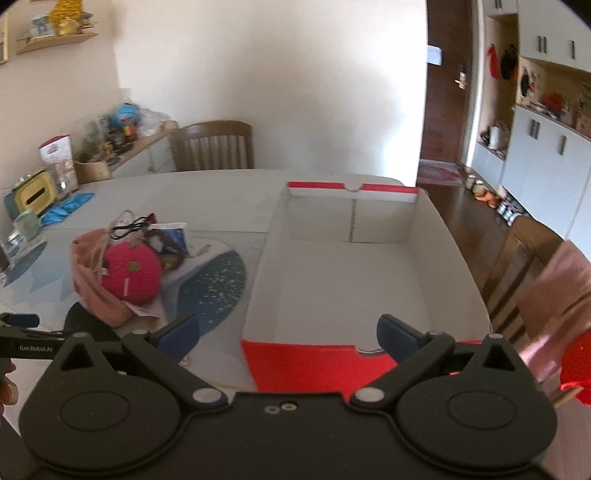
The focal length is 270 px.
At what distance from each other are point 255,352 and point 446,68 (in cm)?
323.5

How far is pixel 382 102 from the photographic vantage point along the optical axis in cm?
116.0

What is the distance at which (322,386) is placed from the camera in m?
0.231

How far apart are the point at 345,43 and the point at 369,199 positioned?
1.063m

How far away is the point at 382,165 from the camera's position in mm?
1366

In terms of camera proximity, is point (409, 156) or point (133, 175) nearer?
point (133, 175)

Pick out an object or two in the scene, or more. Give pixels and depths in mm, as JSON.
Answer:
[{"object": "pink cloth", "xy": [92, 284], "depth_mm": 307}, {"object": "red box", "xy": [332, 366], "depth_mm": 208}, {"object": "blue-white carton", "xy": [172, 233], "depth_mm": 444}, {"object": "magenta strawberry plush", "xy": [131, 273], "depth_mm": 330}]

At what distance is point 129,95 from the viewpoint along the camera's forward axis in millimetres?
1213

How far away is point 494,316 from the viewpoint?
2.063 ft

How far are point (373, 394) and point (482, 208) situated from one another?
8.600 ft

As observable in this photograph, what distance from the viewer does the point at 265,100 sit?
4.014 feet

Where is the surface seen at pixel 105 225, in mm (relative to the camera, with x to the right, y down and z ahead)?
(-468, -62, 577)

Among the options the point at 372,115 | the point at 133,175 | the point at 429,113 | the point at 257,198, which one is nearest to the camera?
the point at 257,198

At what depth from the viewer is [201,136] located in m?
1.273

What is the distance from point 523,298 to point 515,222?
188mm

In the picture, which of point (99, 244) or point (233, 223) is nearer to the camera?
point (99, 244)

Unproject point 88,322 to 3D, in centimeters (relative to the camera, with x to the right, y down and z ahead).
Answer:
(-29.7, 10.4, 31.3)

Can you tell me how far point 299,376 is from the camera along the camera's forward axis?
0.224 m
